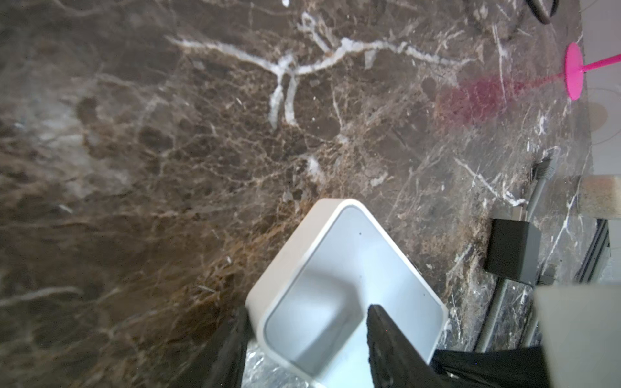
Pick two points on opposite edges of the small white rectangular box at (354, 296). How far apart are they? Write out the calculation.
Physical size ≈ 7.4 cm
Edge pixels: (276, 360), (404, 256)
Size in the image = √((404 - 276)² + (360 - 256)²) = 165 px
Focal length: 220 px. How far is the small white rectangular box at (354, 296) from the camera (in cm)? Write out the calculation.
Distance from the camera = focal length × physical size / size in the image = 220 × 7.4 / 165 = 9.9 cm
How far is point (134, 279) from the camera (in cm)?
7.9
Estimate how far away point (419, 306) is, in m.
0.117
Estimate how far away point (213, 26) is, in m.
0.090
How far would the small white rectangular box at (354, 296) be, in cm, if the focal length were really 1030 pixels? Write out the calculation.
Distance from the camera = focal length × physical size / size in the image = 1030 × 7.4 / 165 = 46.2 cm
